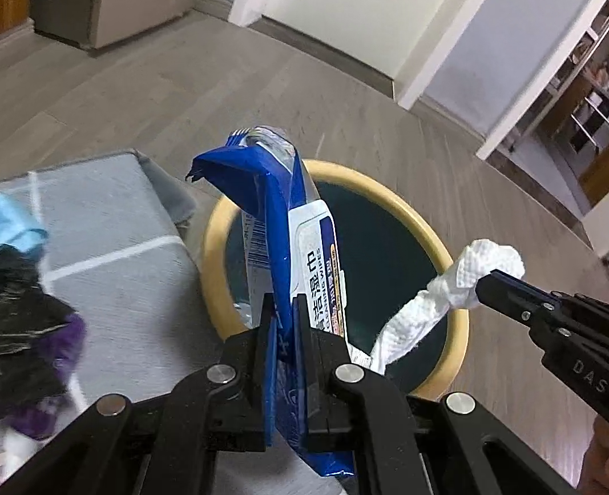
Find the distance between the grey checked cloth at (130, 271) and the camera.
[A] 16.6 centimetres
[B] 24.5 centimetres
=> [B] 24.5 centimetres
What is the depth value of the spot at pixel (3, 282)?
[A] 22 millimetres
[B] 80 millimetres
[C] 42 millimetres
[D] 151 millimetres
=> [D] 151 millimetres
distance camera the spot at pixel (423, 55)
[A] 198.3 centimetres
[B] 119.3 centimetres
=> [B] 119.3 centimetres
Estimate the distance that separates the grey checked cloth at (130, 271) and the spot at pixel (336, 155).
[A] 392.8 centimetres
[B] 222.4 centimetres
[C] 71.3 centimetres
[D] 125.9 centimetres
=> [C] 71.3 centimetres
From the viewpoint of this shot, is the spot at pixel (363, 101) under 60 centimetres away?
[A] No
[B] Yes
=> [A] No
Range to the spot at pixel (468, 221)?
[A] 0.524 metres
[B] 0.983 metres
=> [B] 0.983 metres
